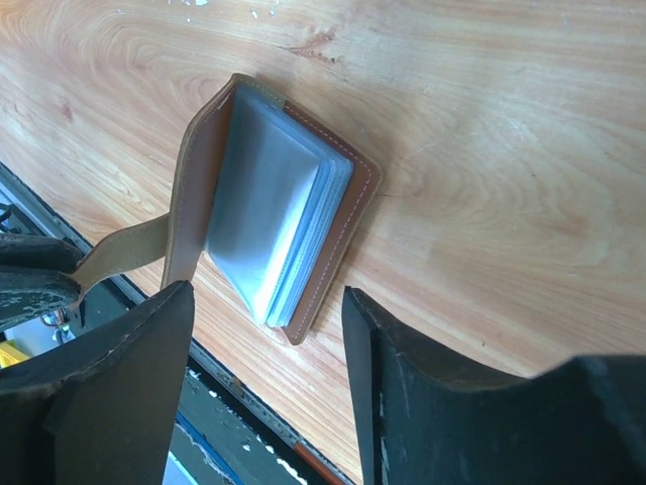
Length of the straight line joining the point at 75,167 and the point at 361,90 in m? Reply in plain English.
Straight-line distance, the point at 75,167 to the point at 361,90: 0.298m.
Where along the depth axis is the point at 220,458, counting from the camera in m? Reply in plain English.
Measured from the camera, the point at 220,458 is 0.327m away.
How far apart, point to point, are the point at 629,313 and the point at 224,97 in m? Reply in plain English.
The distance of the point at 629,313 from the point at 224,97 is about 0.160m.
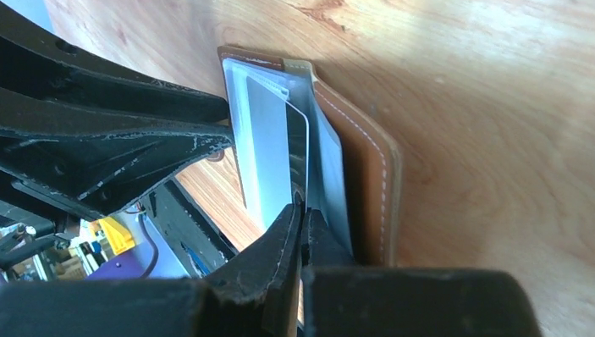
Length of the straight line joining the point at 40,190 and the point at 574,70 in m? Reply in plain English.
Straight-line distance, the point at 40,190 to the point at 574,70: 0.198m.
Where along the depth axis is the point at 40,190, counting from the camera in m? Reply in plain English.
Measured from the camera, the point at 40,190 is 0.165m away.
How far apart, point to point, are the point at 234,116 and the point at 558,202 in m? Reply in plain English.
The distance of the point at 234,116 from the point at 558,202 is about 0.146m.
